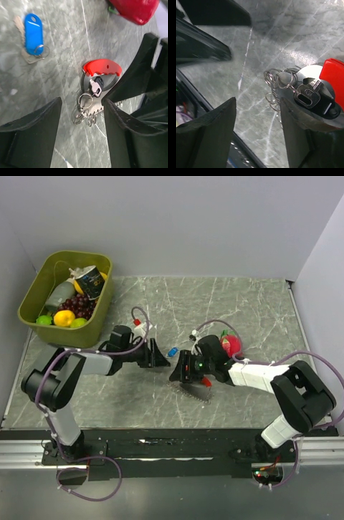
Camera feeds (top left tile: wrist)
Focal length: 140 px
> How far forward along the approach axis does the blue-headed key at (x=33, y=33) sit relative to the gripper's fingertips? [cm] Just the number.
6
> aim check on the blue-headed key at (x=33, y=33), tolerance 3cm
No
